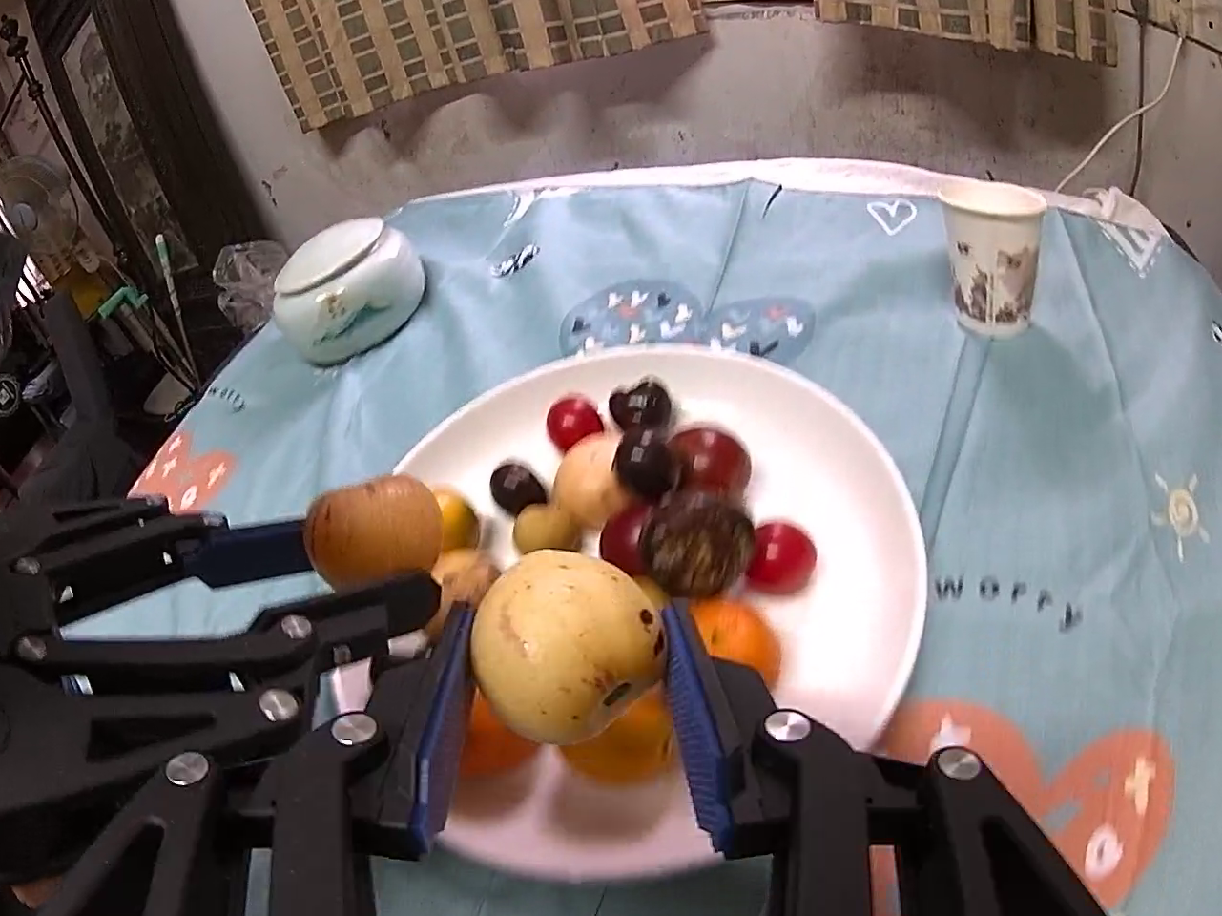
(1) If the pale yellow fruit seen at (568, 639) were nudged slightly rightward in the image, would it get farther sideways from the paper cup?
Solution: no
(2) Sliding a ruler held flat across the picture from its bottom edge upward, which of the pale yellow fruit seen at (568, 639) or the paper cup does the ruler reach first?
Solution: the pale yellow fruit
(3) Which of the paper cup or the pale yellow fruit seen at (568, 639) leaves more empty space between itself and the bottom of the image?
Solution: the paper cup
(4) To grab the small tan round fruit seen at (541, 528) from the side while staying clear of the paper cup, approach from its right or left side, camera's view?
Solution: left
(5) Should someone behind the camera, looking the same way, grab the white plate seen at (821, 471) with their left or right hand to avoid reaching across their body?
Solution: right
(6) Suppose a cable pulls the pale yellow fruit seen at (568, 639) and the small tan round fruit seen at (541, 528) toward the lens at the same speed. Does the pale yellow fruit seen at (568, 639) arrive first?
Solution: yes
